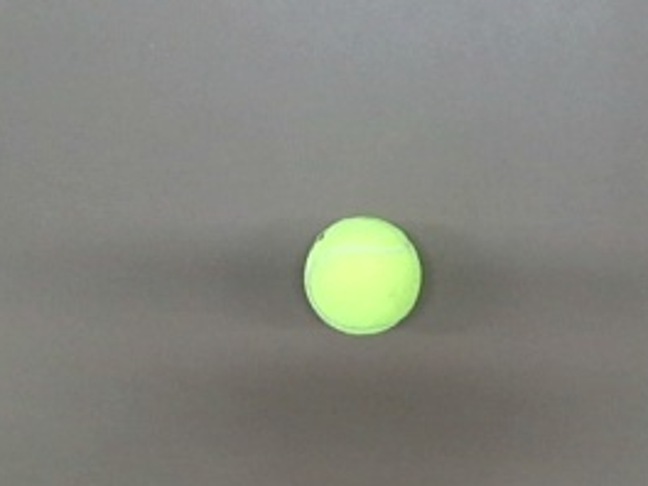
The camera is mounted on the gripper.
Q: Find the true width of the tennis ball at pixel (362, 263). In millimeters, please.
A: About 56 millimeters
